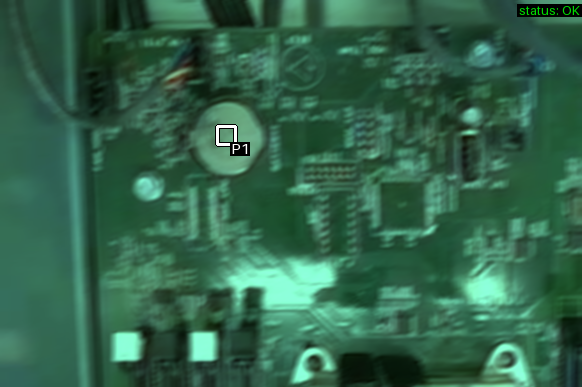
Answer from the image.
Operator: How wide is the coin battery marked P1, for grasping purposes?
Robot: 2.1 cm
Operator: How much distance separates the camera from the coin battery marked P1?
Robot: 19.6 cm
